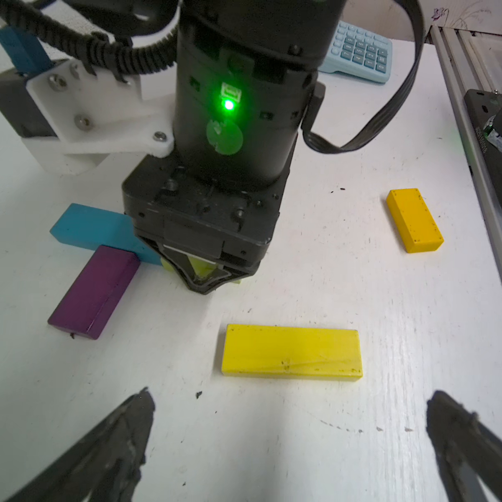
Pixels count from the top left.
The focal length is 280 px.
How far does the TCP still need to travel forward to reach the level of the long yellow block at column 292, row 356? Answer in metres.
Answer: Roughly 0.071 metres ahead of the tips.
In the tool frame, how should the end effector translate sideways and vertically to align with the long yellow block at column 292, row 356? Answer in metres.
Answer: You'd move 0.002 metres right and 0.053 metres down.
